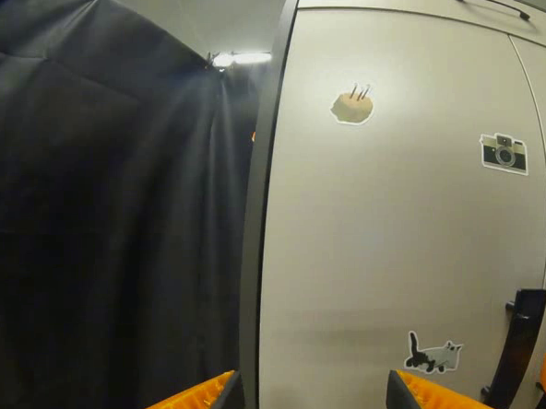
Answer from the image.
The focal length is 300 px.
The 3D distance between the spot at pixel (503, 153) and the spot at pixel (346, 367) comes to 245 mm.
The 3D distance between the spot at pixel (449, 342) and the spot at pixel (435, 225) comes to 110 mm.
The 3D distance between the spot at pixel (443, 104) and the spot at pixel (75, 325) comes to 663 mm.
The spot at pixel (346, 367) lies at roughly 197 mm from the camera.
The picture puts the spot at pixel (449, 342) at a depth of 180 mm.
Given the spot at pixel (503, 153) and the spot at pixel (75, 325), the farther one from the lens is the spot at pixel (75, 325).
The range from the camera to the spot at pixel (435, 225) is 198 mm.
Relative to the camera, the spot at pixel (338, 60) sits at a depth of 240 mm.
